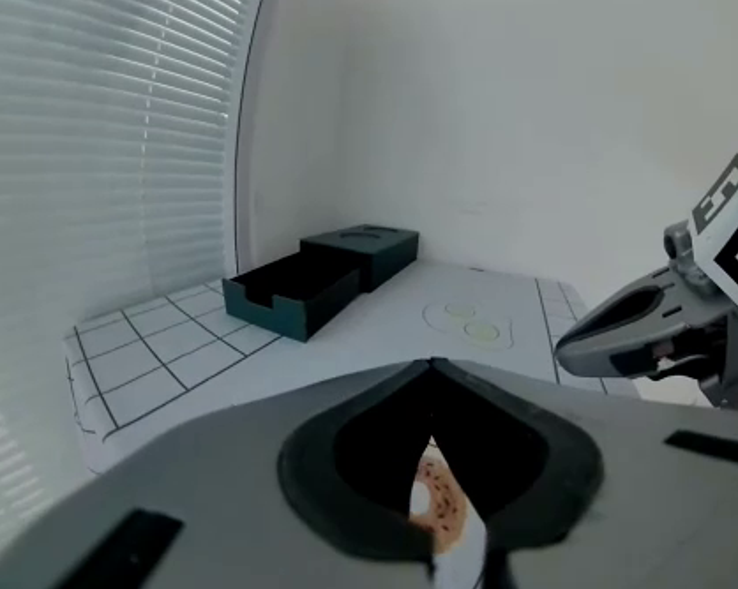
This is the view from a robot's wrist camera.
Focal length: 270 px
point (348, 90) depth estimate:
0.563 m.
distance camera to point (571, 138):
0.378 m.
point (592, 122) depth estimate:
0.344 m.
